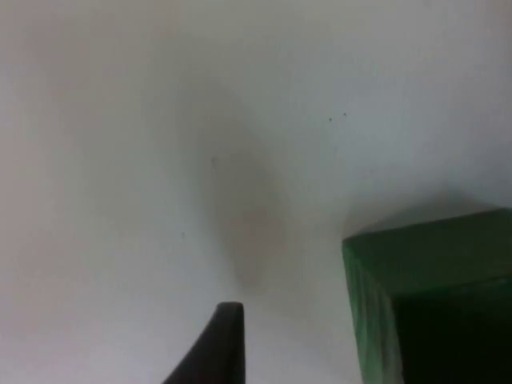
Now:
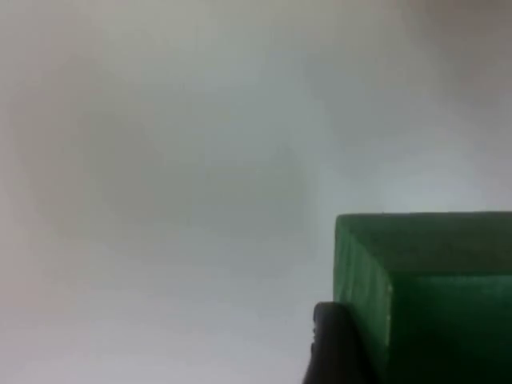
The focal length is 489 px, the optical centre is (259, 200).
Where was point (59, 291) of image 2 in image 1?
out of view
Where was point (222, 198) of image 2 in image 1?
[240, 197]
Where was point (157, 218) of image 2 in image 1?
[132, 228]
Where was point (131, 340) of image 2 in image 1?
out of view
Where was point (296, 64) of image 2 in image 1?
out of view
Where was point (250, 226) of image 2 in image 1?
[285, 241]
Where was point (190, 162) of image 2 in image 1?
[185, 136]
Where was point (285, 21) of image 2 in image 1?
out of view
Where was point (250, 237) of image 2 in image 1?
[284, 258]
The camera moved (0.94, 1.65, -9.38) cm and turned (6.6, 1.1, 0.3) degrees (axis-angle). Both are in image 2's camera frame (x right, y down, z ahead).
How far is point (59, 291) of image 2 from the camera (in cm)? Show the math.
Match in image 1: out of view, so can't triangulate
Estimated depth ≈ 23.5 cm
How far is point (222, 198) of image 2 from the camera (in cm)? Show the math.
Match in image 1: (240, 197)
Lens distortion: small
Corrected for the turn = (240, 197) rotated by (-6.6, -1.1, -0.3) degrees = (231, 254)
Shift in y = 254 − 198 = 56 px
Pixels from centre = 254 − 200 = 54 px
Depth = (focal length × move down − pixels from centre × move ahead) / shift = (489 × 1.65 − 54 × (-9.38)) / 56 = (806.85 − (-506.52)) / 56 = 1313.37 / 56 = 23.5 cm
